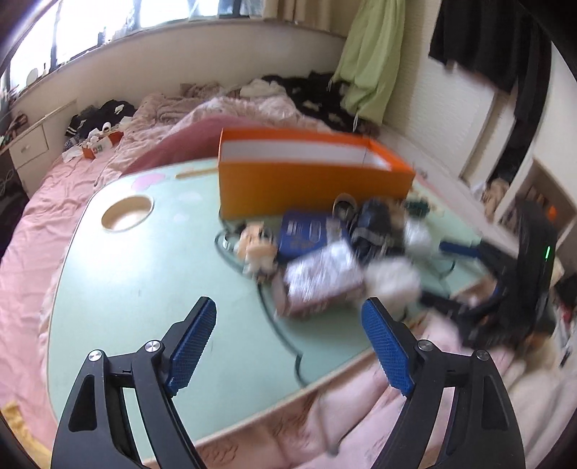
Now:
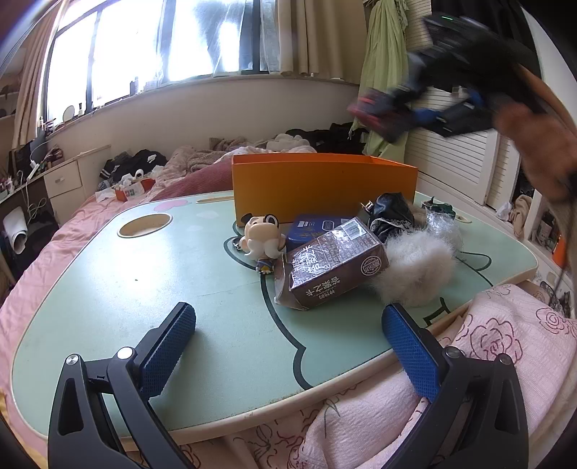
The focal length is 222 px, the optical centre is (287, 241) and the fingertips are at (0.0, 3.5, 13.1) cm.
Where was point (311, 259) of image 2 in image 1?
[305, 282]
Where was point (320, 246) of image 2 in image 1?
[312, 270]
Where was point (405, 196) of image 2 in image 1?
[388, 196]
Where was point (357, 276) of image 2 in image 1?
[343, 300]
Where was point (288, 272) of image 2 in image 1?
[286, 293]
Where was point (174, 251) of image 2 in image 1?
[165, 253]
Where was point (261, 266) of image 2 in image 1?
[258, 277]
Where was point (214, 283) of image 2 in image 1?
[215, 292]
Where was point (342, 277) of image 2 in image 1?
[331, 301]
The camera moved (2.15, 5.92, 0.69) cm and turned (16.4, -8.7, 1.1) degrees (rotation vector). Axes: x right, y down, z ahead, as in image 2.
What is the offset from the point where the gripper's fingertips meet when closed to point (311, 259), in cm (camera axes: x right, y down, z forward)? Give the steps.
In image 1: (305, 282)
Lens distortion: small
Without the rotation = (305, 282) rotated by (-16.4, 8.7, -1.1) degrees = (345, 355)
Disparity in y = 355 - 259 = 96 px
Pixels from centre = 355 - 241 = 114 px
Depth = (focal length · move down - pixels from centre · move ahead) / disparity = (222 · 5.92 - 114 · 0.69) / 96 = (1314.24 - 78.66) / 96 = 1235.58 / 96 = 12.9 cm
Right of the camera = (x - centre x) · depth / focal length = (311 - 287) · 12.9 / 222 = 1.4 cm
Down from the camera = (y - centre y) · depth / focal length = (259 - 241) · 12.9 / 222 = 1.0 cm
From the fingertips = (right, down, depth) - fingertips = (1.4, 1.0, 12.9) - (0.0, 3.5, 13.1) = (1.4, -2.5, -0.2) cm
Would closing now pinch that exact spot? no
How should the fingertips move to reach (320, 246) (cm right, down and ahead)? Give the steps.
In image 1: (312, 270)
Lens distortion: small
Without the rotation = (312, 270) rotated by (-16.4, 8.7, -1.1) degrees = (352, 340)
Disparity in y = 340 - 246 = 94 px
Pixels from centre = 340 - 241 = 99 px
Depth = (focal length · move down - pixels from centre · move ahead) / disparity = (222 · 5.92 - 99 · 0.69) / 94 = (1314.24 - 68.31) / 94 = 1245.93 / 94 = 13.3 cm
Right of the camera = (x - centre x) · depth / focal length = (320 - 287) · 13.3 / 222 = 2.0 cm
Down from the camera = (y - centre y) · depth / focal length = (246 - 241) · 13.3 / 222 = 0.3 cm
From the fingertips = (right, down, depth) - fingertips = (2.0, 0.3, 13.3) - (0.0, 3.5, 13.1) = (2.0, -3.2, 0.2) cm
Would closing now pinch that exact spot? no
